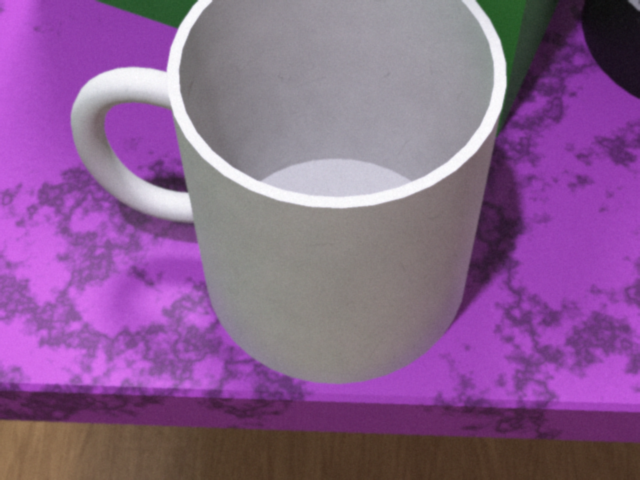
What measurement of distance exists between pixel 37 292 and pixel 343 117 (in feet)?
0.397

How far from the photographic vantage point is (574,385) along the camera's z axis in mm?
362

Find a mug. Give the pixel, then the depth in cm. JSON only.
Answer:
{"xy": [321, 136], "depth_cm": 39.3}

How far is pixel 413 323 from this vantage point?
0.341 m

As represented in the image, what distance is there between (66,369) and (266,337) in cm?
7.1

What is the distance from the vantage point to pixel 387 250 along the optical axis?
0.969 feet

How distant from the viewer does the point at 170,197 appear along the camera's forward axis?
367mm

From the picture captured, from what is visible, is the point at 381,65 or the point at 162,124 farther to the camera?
the point at 162,124

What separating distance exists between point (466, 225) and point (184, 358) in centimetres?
11.0

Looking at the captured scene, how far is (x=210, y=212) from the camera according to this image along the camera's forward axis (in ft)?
1.003

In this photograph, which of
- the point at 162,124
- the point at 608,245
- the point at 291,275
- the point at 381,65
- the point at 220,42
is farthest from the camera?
the point at 162,124

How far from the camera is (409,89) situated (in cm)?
36.0

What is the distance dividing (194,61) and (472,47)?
7.9cm

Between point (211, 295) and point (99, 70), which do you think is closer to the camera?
point (211, 295)

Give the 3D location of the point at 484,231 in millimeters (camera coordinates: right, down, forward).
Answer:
(58, -3, 393)

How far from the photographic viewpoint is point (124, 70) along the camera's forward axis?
315 mm

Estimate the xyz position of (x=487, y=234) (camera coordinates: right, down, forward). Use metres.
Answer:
(0.059, -0.002, 0.392)

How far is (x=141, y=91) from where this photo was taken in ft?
1.028
